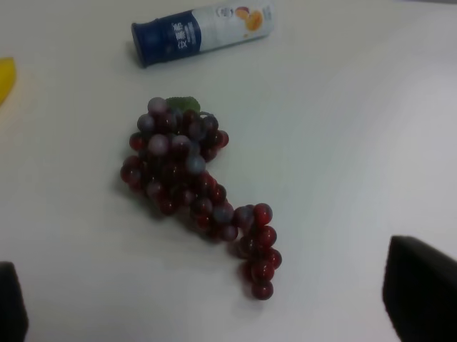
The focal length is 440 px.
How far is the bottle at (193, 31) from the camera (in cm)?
52.6
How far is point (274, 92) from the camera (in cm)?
51.4
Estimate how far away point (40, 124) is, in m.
0.476
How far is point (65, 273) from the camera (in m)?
0.384
